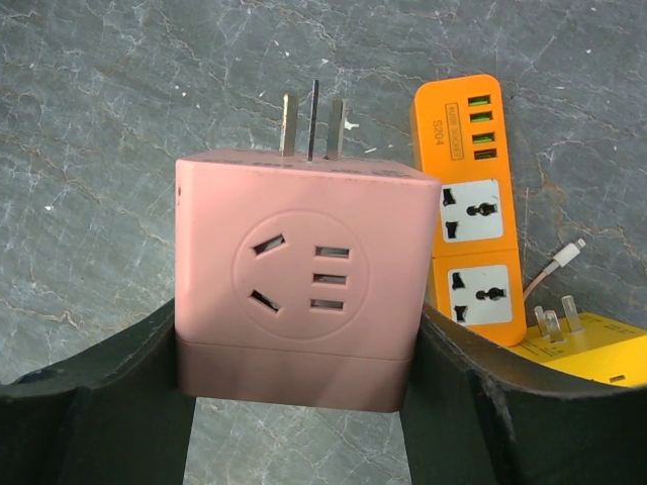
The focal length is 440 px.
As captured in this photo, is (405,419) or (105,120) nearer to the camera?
(405,419)

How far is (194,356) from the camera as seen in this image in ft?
0.340

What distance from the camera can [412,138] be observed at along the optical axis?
0.283m

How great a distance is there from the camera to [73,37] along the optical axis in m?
0.309

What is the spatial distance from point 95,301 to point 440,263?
0.796ft

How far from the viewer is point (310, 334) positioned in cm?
10.3

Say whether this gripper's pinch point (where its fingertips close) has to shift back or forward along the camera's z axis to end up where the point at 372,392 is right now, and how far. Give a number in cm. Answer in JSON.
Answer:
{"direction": "back", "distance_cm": 4.0}

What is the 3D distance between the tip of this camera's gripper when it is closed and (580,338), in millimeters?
179

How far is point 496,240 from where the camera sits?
25.7 cm

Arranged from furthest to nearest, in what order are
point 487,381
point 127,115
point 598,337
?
point 127,115 → point 598,337 → point 487,381

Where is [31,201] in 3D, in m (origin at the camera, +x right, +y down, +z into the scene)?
(-0.218, -0.031, 0.313)

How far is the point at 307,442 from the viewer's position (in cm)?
29.9

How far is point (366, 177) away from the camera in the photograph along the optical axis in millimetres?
93

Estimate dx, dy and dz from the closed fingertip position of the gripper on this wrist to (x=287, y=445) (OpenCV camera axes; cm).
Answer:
(-1.6, 12.3, 15.1)

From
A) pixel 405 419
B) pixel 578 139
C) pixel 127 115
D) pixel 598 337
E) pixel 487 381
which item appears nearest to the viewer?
pixel 487 381

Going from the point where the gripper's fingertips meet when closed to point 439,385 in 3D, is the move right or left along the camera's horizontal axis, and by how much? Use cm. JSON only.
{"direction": "right", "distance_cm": 3.4}

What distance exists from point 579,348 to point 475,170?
10.9cm

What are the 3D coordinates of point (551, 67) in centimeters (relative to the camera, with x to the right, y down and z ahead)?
(14.4, -11.1, 28.3)

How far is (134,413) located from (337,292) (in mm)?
48

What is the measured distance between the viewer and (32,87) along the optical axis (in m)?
0.312

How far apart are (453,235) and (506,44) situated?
13.2 centimetres

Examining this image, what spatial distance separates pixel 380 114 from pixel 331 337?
0.721ft

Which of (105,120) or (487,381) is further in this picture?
(105,120)

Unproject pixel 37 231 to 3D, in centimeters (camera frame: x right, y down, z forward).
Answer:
(-21.3, -0.8, 31.3)

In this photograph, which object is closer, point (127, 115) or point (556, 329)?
point (556, 329)

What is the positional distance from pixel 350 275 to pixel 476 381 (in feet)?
0.115

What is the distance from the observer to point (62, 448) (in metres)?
0.057
